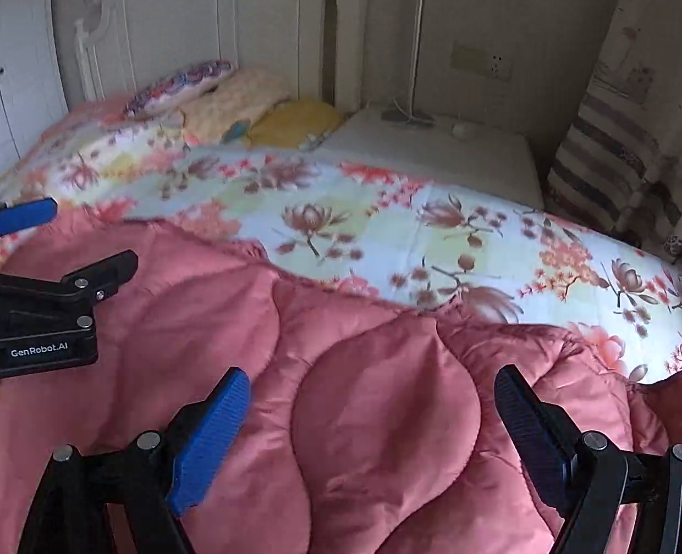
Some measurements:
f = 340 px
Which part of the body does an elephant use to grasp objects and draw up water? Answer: Its trunk
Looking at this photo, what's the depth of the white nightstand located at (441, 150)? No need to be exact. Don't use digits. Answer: eight hundred thirteen millimetres
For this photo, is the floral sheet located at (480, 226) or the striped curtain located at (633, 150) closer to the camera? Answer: the floral sheet
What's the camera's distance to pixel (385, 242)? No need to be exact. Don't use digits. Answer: three hundred twenty-seven millimetres
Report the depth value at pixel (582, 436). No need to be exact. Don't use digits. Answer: sixty-two millimetres
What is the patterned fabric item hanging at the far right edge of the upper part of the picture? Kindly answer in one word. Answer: Curtain
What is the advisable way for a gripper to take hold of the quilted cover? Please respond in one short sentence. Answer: Pinch a loose fold along its edge and lift it gently.
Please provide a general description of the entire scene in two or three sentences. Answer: The photo shows a bedroom in which a pink quilted cover lies over a bed with a floral sheet. Pillows rest near a white headboard, and a pale bedside surface and a patterned curtain are visible farther back. Black gripper parts with blue pads appear in the foreground.
